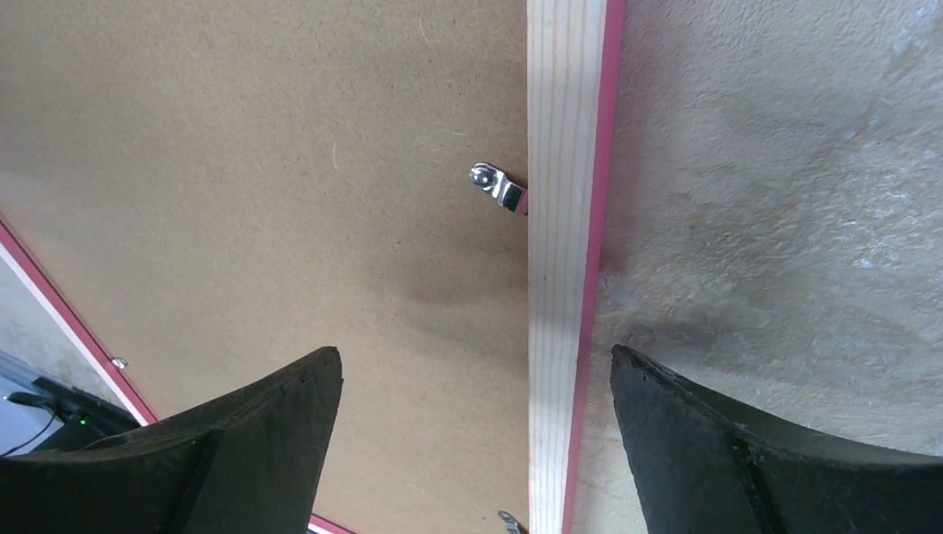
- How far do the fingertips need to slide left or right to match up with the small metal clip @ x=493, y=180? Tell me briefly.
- 5 millimetres to the right, more or less.
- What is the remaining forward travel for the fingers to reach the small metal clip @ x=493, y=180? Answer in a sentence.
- It's 18 millimetres.
